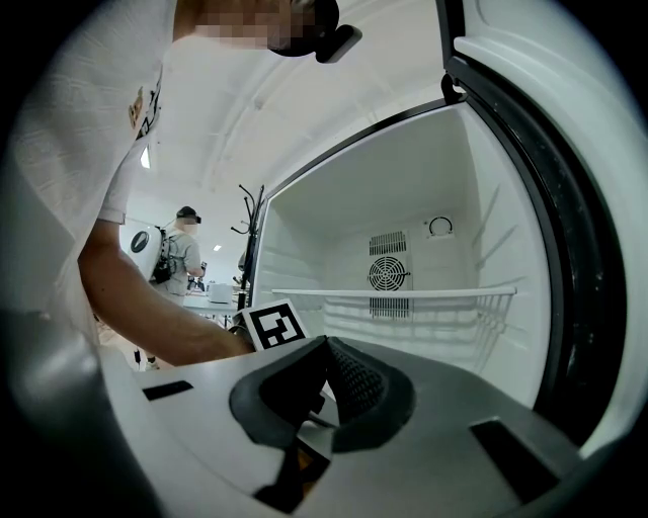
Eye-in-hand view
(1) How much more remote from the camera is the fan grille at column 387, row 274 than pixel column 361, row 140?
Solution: 15.1cm
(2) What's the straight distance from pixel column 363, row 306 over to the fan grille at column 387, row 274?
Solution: 9.5cm
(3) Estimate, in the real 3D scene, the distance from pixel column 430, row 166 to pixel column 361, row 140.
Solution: 11.9cm
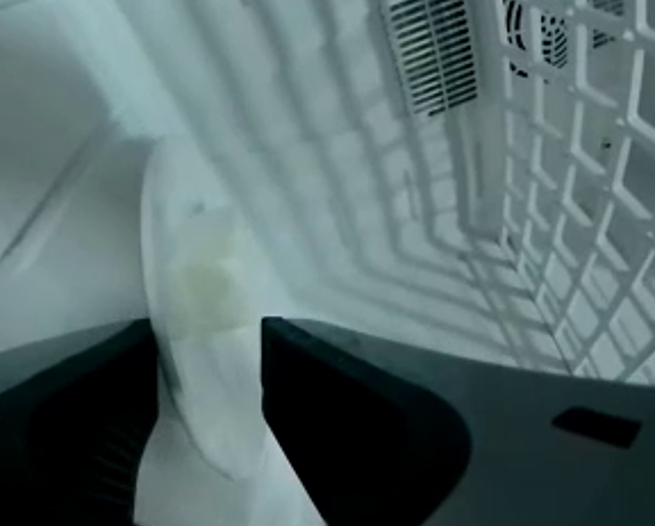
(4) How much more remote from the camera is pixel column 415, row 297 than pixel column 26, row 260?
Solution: 24.1cm
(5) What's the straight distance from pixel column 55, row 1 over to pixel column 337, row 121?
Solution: 18.6cm
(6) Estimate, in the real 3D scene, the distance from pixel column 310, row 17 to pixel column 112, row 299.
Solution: 18.0cm
